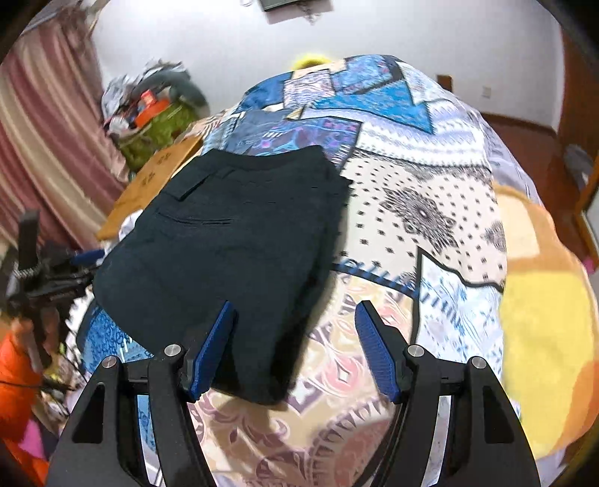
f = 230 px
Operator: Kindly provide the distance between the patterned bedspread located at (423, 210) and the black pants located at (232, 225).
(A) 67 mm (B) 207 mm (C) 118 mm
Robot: B
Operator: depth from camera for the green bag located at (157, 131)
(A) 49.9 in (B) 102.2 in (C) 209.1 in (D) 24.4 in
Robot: A
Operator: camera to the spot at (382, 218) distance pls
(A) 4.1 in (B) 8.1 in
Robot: B
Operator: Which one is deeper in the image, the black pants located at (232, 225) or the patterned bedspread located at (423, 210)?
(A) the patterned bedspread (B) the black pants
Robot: A
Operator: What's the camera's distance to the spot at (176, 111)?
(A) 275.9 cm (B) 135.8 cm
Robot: B
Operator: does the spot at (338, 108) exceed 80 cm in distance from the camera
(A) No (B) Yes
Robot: A
